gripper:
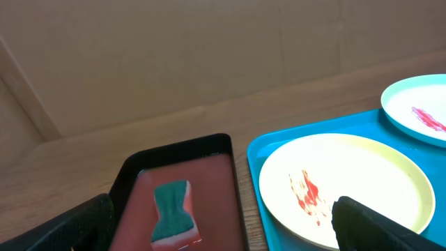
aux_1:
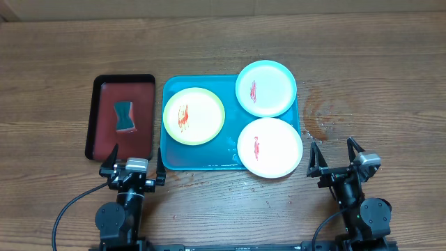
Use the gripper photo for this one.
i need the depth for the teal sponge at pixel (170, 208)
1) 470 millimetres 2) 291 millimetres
2

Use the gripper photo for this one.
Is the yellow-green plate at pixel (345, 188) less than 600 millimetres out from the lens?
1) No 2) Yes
2

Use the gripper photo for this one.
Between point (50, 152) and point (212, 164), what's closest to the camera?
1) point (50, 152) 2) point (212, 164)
2

